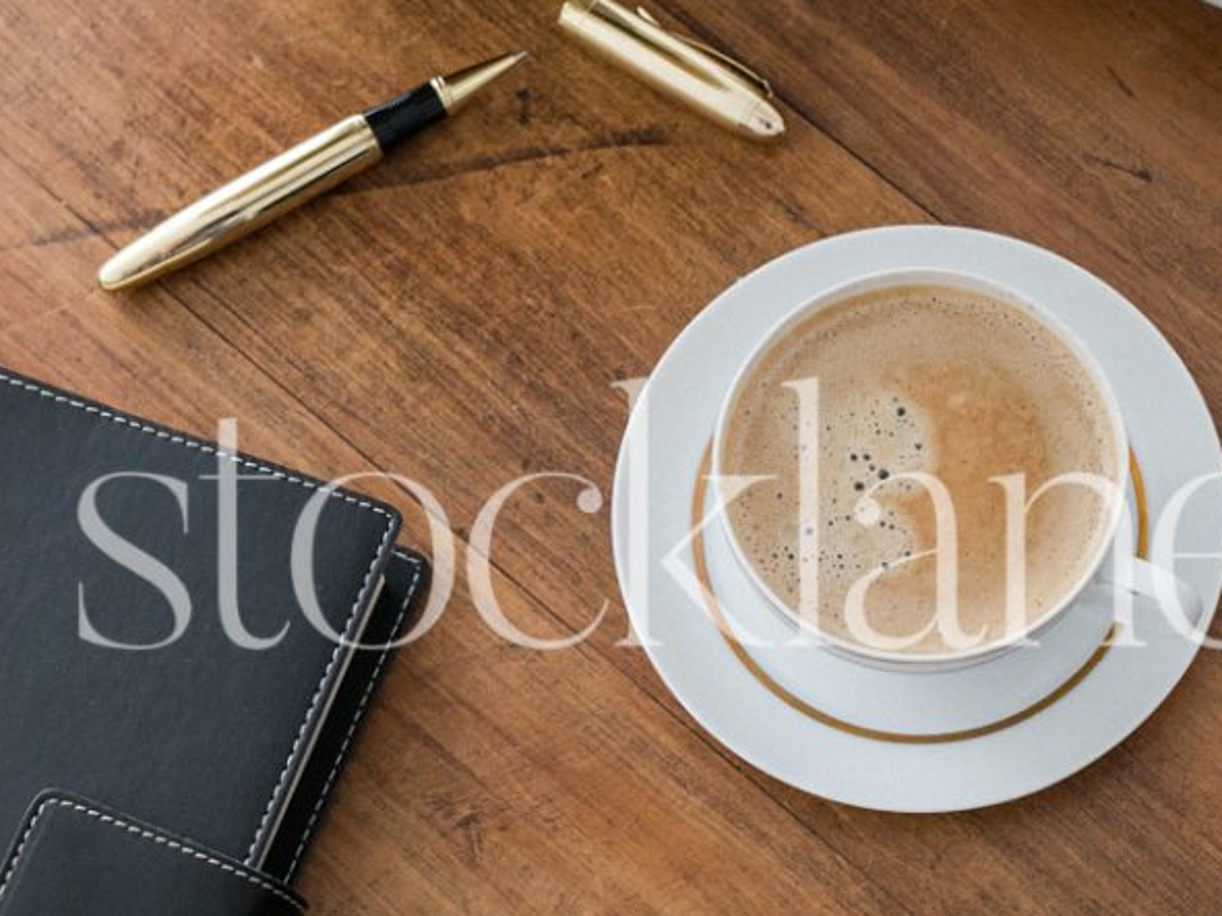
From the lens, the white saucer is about 71 centimetres away.
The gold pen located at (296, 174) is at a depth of 74 centimetres.
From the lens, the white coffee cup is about 67 centimetres away.
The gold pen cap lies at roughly 74 centimetres from the camera.
